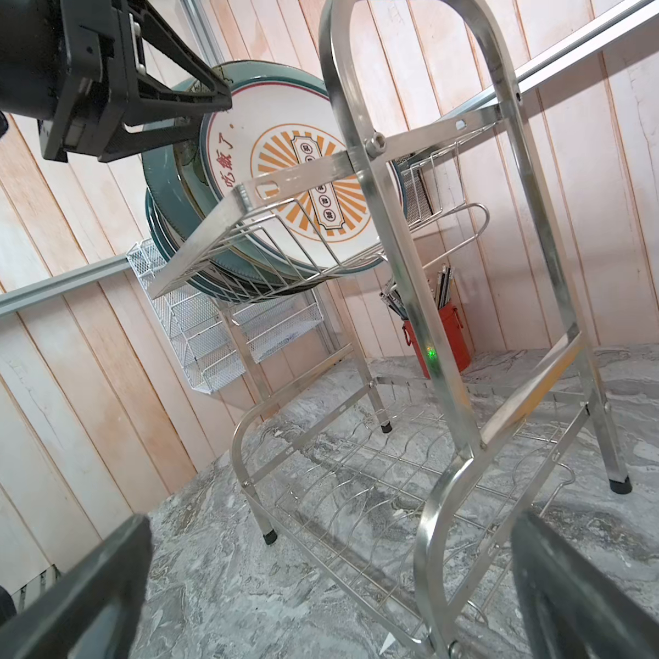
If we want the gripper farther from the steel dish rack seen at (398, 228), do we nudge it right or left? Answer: left
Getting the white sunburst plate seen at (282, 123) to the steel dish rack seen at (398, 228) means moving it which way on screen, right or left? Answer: right
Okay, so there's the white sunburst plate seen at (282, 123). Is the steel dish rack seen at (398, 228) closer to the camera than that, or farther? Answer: closer
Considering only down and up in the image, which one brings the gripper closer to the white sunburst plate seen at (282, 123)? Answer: up
